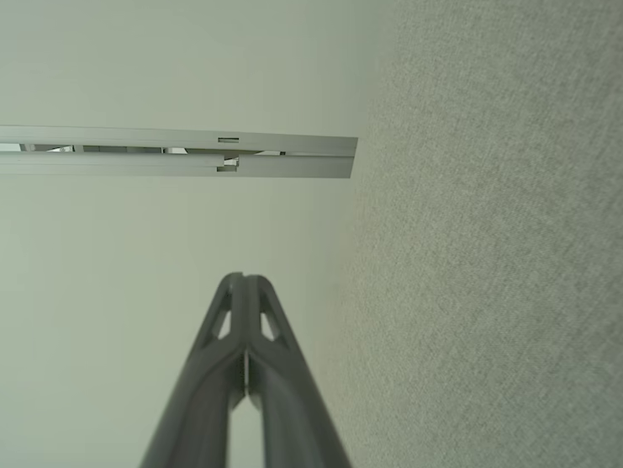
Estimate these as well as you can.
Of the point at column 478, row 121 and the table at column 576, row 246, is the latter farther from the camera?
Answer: No.
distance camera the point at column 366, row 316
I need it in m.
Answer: 0.393
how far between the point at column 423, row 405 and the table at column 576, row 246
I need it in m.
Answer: 0.150
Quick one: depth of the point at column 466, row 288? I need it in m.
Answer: 0.236
